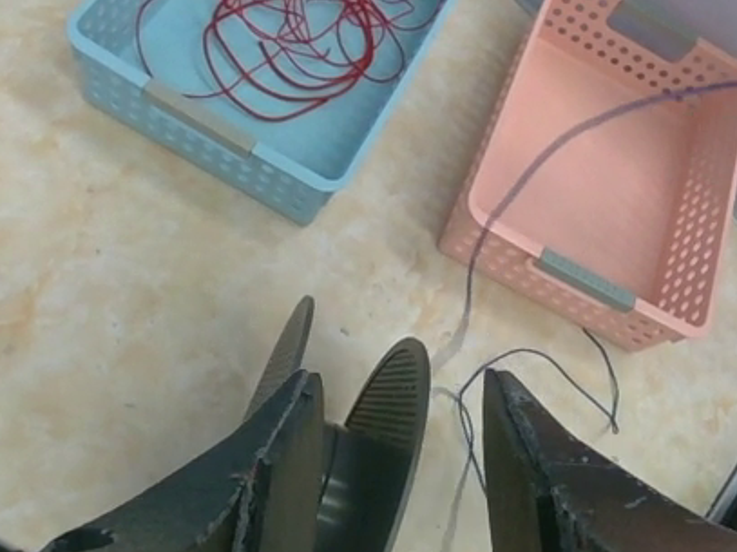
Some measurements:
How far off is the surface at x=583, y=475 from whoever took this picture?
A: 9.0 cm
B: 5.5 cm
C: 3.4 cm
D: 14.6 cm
A
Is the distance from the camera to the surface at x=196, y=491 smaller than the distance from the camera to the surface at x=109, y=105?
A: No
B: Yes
B
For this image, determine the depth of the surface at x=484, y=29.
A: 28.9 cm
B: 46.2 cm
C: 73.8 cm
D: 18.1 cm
C
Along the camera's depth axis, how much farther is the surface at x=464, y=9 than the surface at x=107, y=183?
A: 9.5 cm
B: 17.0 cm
B
